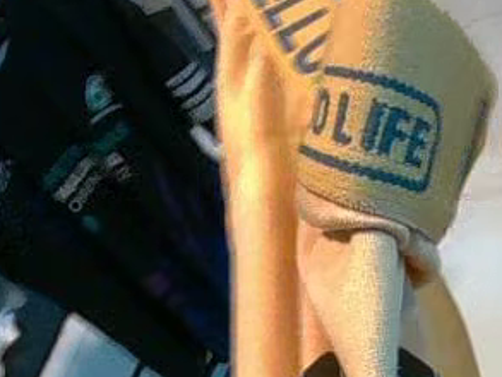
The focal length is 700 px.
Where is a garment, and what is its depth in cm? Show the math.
Position in the image: (64, 163)
Endpoints: (17, 280), (173, 46)
Span in the image = √((173 − 17)² + (280 − 46)²) = 281 px
Physical span ≈ 35.6 cm
Depth = focal length × physical span / span in the image = 700 × 35.6 / 281 = 88.7 cm
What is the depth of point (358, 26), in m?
0.105
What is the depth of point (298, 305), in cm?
12.7
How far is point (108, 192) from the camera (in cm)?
90.4
